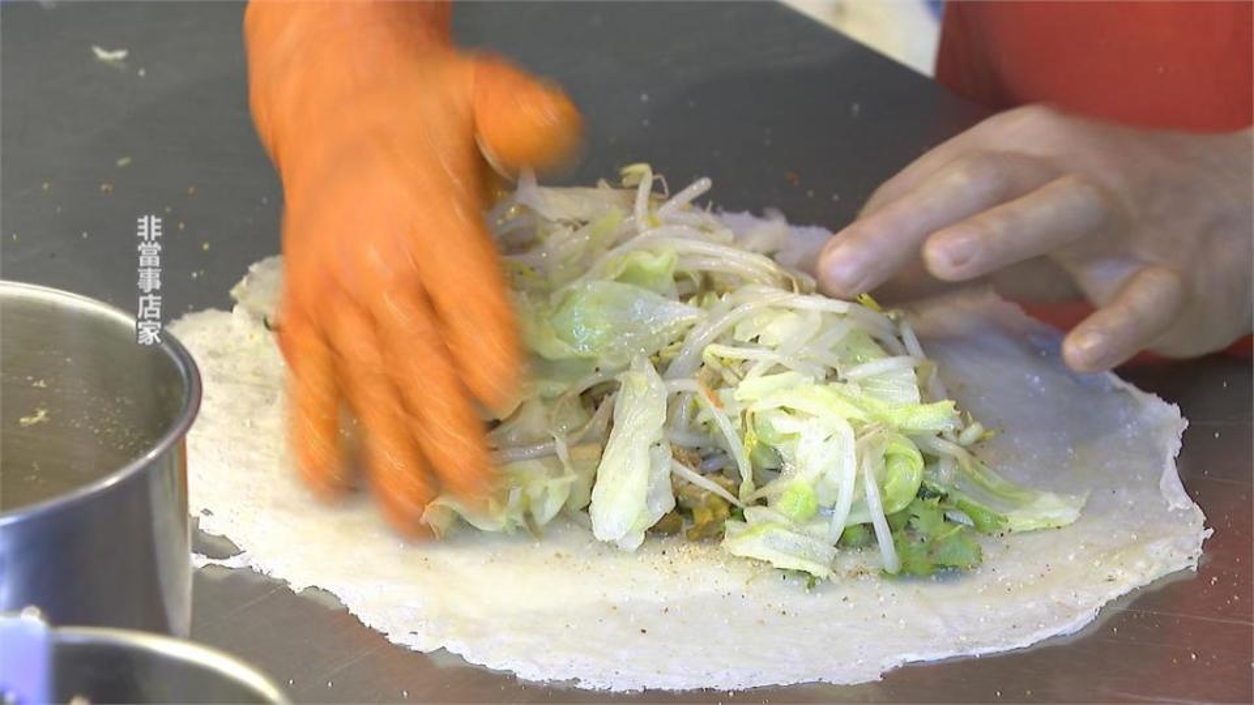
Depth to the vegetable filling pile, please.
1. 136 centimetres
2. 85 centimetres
2
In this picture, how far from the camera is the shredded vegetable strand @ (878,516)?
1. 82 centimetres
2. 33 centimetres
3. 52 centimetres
1
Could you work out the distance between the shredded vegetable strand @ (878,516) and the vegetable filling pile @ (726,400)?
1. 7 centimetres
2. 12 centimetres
1
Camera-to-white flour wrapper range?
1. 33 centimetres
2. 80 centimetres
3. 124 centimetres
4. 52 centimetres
2
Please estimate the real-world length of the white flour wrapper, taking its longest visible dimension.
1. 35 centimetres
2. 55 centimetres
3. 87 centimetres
1
